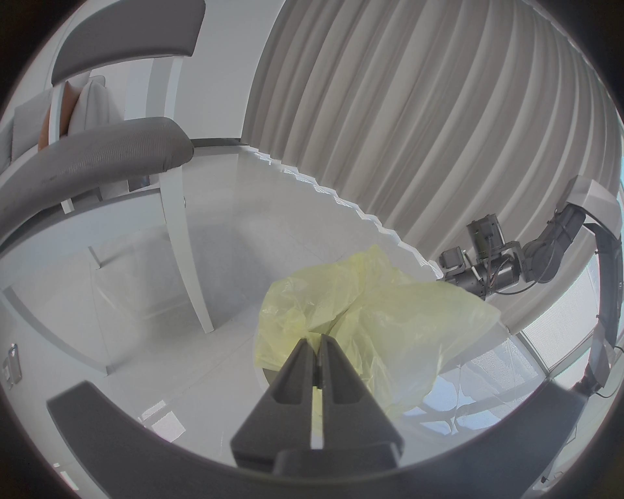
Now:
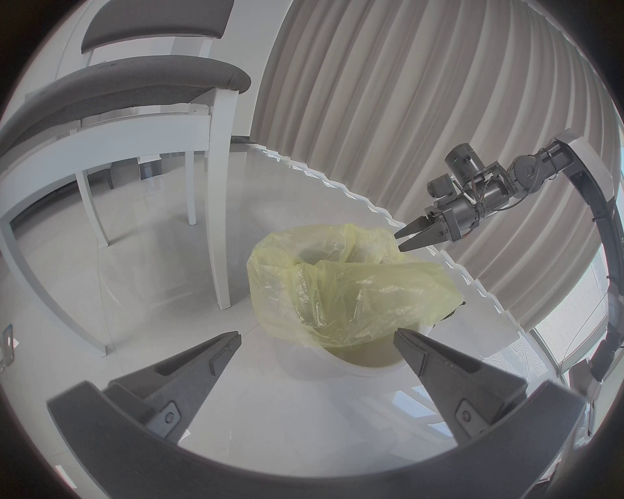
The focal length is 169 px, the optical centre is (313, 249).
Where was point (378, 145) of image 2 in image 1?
[369, 151]
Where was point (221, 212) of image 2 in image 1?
[191, 267]
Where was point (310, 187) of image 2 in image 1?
[299, 195]
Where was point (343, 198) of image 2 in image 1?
[333, 204]
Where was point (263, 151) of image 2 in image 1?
[255, 153]
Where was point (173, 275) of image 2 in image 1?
[161, 299]
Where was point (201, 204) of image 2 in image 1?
[187, 220]
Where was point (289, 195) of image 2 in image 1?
[277, 205]
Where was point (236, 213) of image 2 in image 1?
[222, 229]
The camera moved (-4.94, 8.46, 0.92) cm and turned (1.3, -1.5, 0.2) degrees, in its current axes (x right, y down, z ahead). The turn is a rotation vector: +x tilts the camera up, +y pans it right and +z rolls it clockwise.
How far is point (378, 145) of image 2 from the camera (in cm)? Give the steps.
Same point in image 1: (369, 151)
Lens distortion: too large to triangulate
Depth ≈ 107.1 cm
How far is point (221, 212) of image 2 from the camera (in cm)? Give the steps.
Same point in image 1: (191, 267)
Lens distortion: too large to triangulate
Depth ≈ 21.5 cm
